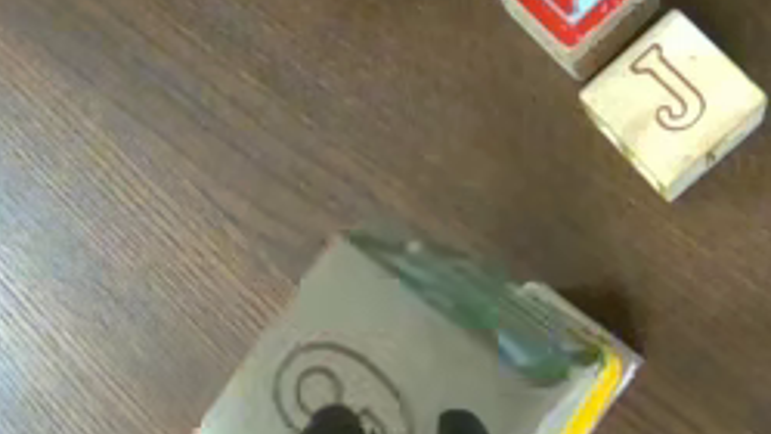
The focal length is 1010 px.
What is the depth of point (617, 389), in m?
0.243
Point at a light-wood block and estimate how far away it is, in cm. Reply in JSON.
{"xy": [670, 103], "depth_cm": 22.8}
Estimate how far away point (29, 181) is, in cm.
30.4
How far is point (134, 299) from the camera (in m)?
0.286
